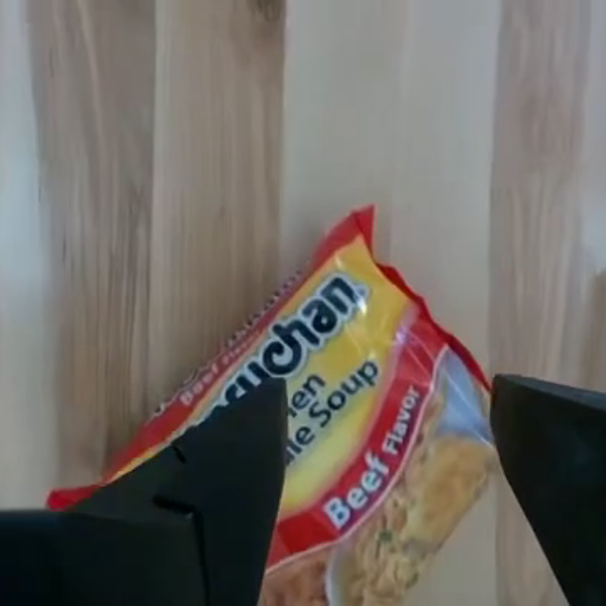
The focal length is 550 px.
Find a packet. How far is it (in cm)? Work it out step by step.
Position in the image: (391, 448)
Edge pixels: (233, 339), (441, 543)
Size in the image = sqrt((441 - 233)^2 + (543 - 339)^2) = 291 px
Physical size: about 10.2 cm
Depth = focal length * physical size / size in the image = 550 * 10.2 / 291 = 19.3 cm
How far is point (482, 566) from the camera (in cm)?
23.5
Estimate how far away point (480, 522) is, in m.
0.233
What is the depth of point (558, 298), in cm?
23.9
